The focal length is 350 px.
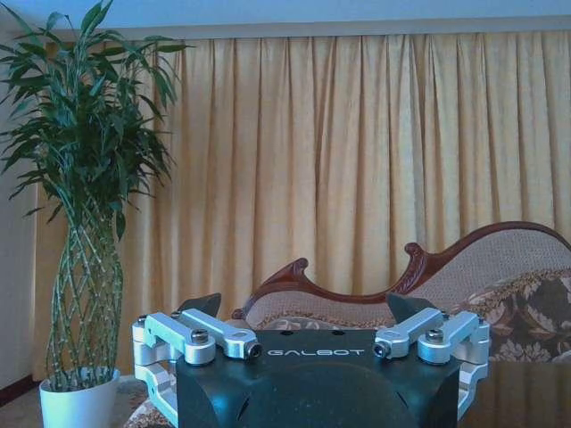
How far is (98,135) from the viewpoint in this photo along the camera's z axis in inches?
63.98

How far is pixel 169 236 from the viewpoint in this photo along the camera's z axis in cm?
232.7

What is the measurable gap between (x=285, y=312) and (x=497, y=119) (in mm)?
1927

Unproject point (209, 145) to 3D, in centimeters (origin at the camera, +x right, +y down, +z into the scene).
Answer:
(-52.3, -48.8, 236.2)

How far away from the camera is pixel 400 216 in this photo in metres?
2.26

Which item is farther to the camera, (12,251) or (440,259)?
(12,251)

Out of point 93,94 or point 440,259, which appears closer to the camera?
point 93,94

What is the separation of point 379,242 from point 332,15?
1.40 m

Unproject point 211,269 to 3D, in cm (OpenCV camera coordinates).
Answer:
(-49.8, 34.0, 233.1)

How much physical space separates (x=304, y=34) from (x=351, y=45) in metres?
0.33

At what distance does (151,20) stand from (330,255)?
1826 mm

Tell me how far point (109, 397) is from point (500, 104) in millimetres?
2856

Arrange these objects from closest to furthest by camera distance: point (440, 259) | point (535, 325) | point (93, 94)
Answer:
1. point (535, 325)
2. point (93, 94)
3. point (440, 259)

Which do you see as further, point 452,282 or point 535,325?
point 452,282

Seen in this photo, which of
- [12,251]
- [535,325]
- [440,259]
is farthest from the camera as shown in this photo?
[12,251]

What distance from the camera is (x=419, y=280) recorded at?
5.712 feet

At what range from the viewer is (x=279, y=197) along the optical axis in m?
2.34

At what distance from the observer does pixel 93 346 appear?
1692 mm

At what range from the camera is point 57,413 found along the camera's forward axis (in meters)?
1.51

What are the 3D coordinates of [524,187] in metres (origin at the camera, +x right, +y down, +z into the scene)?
(1.549, -0.201, 2.282)

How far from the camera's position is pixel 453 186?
2287 mm

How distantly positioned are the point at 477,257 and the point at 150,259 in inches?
75.80

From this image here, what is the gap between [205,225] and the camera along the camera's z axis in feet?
7.69
